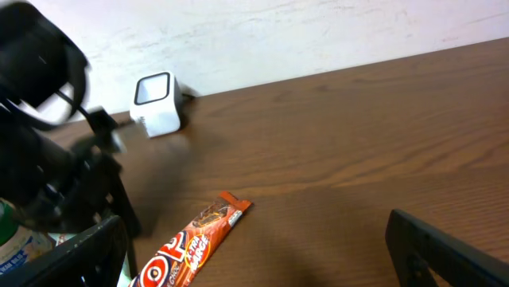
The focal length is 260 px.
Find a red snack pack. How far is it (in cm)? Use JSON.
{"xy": [172, 268], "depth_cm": 24.7}
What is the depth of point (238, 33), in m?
0.53
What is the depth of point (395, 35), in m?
0.53
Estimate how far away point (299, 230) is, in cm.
26.9
